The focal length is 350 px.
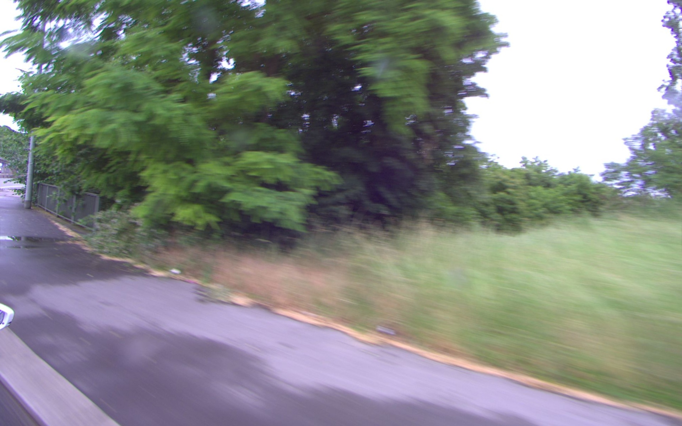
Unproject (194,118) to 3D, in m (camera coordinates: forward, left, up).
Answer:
(6.33, 2.67, 1.81)

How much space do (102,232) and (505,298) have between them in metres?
7.81

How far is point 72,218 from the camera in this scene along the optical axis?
412 inches

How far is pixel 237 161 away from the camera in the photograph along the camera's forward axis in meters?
6.56

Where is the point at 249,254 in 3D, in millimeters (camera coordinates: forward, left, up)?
(6582, 1748, -568)

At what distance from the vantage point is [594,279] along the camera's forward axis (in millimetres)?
5098

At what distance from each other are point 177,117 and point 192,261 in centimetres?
239

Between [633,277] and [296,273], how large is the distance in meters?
5.37

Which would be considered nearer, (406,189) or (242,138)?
(242,138)

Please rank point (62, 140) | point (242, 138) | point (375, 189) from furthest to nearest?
point (375, 189)
point (62, 140)
point (242, 138)

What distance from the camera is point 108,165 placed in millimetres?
8437

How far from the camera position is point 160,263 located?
630cm

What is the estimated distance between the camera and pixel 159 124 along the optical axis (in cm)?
485

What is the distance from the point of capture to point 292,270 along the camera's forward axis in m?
5.20

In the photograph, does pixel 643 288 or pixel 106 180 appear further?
pixel 106 180

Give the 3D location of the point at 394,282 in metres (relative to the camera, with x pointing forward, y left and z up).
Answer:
(5.36, -0.79, -0.88)

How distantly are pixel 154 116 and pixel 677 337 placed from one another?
6.99 meters

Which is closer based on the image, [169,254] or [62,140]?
[169,254]

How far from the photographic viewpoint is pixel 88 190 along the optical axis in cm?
964

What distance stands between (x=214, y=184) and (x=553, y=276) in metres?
5.11

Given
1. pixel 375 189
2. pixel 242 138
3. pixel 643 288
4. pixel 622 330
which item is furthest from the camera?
pixel 375 189

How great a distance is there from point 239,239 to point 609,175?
14.0 m

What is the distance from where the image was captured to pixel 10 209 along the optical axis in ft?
42.3
